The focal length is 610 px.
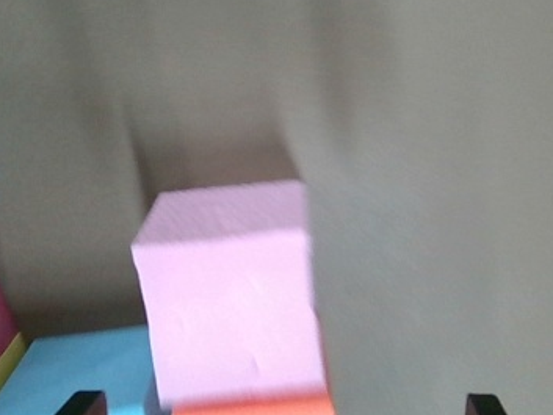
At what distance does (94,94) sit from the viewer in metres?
0.243

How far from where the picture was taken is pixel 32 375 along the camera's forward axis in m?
0.255

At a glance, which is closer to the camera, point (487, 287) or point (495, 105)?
point (495, 105)

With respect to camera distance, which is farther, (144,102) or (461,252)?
(461,252)

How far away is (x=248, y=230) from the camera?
19.4cm

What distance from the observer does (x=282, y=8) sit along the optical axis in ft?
0.763

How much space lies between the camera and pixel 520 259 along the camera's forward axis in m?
0.269

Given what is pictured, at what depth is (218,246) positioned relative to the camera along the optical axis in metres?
0.189

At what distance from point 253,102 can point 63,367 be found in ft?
0.440

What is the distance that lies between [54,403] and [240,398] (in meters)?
0.078

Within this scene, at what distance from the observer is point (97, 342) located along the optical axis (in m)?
0.272

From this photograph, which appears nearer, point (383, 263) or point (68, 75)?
point (68, 75)

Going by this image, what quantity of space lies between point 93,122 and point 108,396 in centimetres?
10.6

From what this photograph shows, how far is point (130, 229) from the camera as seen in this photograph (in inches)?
10.32

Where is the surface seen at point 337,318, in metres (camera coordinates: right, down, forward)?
(0.028, 0.051, 0.278)

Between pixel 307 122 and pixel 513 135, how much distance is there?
87 millimetres

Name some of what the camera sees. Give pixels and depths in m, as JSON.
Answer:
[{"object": "pink cube", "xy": [231, 287], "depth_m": 0.193}]

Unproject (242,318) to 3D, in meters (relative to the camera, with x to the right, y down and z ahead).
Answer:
(-0.011, 0.036, 0.196)
